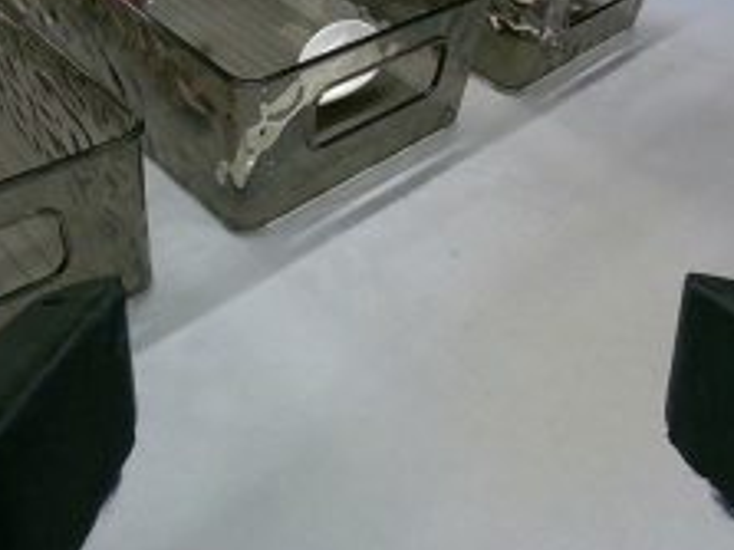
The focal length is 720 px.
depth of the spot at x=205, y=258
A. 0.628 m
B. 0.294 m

B.

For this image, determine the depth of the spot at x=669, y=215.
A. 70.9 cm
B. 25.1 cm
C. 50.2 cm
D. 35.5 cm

D.

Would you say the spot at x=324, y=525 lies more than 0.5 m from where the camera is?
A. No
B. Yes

A.

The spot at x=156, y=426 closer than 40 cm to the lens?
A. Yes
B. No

A.

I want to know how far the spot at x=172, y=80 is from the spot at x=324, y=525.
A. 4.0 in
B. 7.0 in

B.

